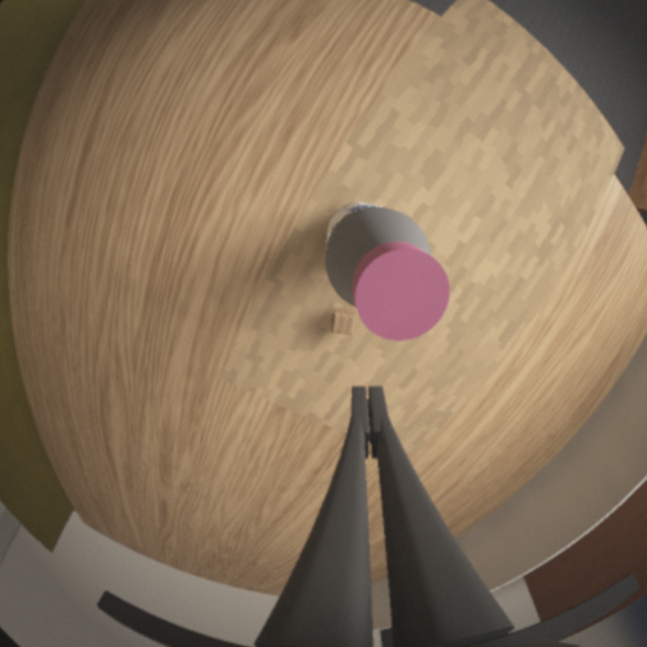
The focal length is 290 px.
Q: Give the depth of the bottle seen at (x=392, y=277) relative to the camera. (in m)
A: 0.083 m
Q: what is distance of the block seen at (x=343, y=320) to the camera
(in m)
A: 0.244 m
Q: From the camera, how far is the point at (x=113, y=152)? (in m)
A: 0.197 m
Q: How much is the distance from the bottle seen at (x=392, y=277) to the block seen at (x=343, y=320)? (in m)
A: 0.161 m
Q: How far away does the point at (x=76, y=226) sit from the point where this was shot? (in m)
A: 0.226 m
Q: Give me the depth of the point at (x=580, y=235). (in m)
A: 0.215 m
Q: What's the distance from my viewpoint to the point at (x=574, y=122)? (in m)
A: 0.164 m
Q: Compute the depth difference, the point at (x=530, y=542) minus the point at (x=166, y=221). (in m)
A: 0.099 m
